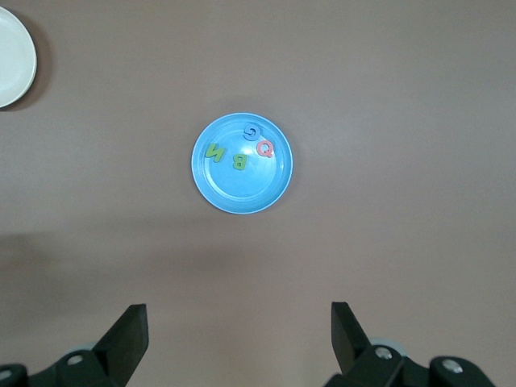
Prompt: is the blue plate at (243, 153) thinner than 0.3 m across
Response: Yes.

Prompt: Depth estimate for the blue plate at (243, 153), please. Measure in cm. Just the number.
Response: 63.1

